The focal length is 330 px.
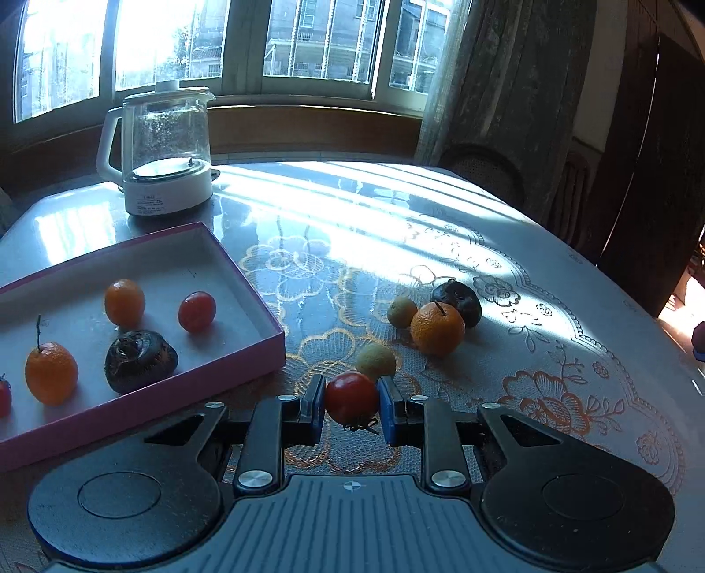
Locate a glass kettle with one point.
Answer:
[165,150]

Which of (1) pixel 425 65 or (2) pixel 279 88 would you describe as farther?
(1) pixel 425 65

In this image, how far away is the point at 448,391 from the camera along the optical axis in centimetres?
21.9

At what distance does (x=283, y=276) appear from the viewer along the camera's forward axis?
30.2cm

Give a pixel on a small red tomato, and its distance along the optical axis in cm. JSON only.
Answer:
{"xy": [352, 397], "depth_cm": 11.9}

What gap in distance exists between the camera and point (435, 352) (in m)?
0.23

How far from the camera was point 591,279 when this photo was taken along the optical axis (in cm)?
40.6

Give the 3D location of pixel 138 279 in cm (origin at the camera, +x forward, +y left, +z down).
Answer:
(25.7, 19.9, -2.4)

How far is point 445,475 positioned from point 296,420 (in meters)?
0.05

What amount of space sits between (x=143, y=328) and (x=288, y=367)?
0.12 meters

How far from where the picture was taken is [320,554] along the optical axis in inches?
1.63

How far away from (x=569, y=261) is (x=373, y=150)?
80.6cm

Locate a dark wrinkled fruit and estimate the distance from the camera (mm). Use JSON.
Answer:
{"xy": [140, 360], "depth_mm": 167}

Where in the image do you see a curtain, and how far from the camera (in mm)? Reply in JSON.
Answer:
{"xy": [498, 88], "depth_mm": 950}

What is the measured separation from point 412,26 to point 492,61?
324 mm

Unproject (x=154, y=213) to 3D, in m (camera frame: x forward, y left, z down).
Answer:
(0.350, 0.251, -0.116)

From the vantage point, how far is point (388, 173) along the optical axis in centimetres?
63.3

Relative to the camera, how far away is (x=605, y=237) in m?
1.82

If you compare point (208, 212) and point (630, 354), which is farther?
point (208, 212)

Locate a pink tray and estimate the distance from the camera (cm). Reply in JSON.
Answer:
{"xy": [243, 284], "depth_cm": 24.6}

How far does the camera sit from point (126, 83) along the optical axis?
27.28 inches

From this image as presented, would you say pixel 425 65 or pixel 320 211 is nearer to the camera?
pixel 320 211
